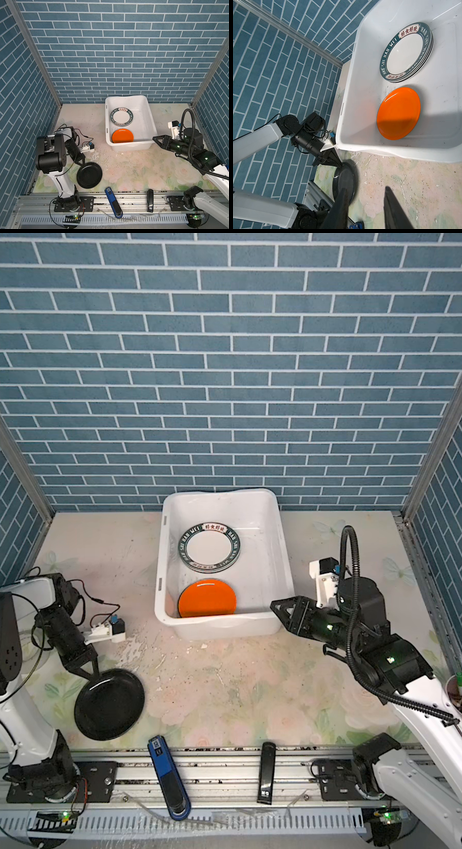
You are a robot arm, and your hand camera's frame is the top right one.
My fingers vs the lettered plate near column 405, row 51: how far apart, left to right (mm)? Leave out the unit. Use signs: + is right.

144

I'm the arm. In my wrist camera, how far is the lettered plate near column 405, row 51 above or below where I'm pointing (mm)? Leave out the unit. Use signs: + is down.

-83

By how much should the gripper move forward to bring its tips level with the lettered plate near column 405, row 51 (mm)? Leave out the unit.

408

